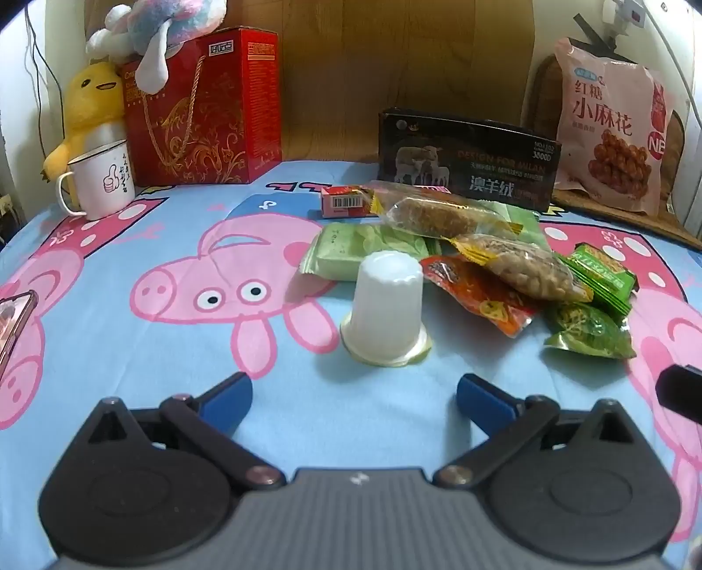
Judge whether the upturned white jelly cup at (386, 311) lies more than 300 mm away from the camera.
nope
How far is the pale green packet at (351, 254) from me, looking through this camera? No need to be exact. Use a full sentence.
The camera sees the pale green packet at (351, 254) at a depth of 193 mm.
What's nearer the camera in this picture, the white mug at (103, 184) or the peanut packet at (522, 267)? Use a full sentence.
Of the white mug at (103, 184) and the peanut packet at (522, 267), the one in front from the camera's view is the peanut packet.
